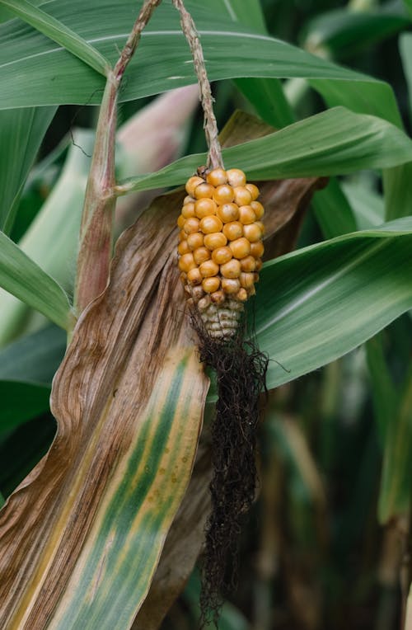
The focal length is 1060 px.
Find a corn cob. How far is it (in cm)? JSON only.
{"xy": [220, 246], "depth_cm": 46.0}
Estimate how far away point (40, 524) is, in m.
0.48
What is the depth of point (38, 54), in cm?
51.0
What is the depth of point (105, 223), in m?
0.49
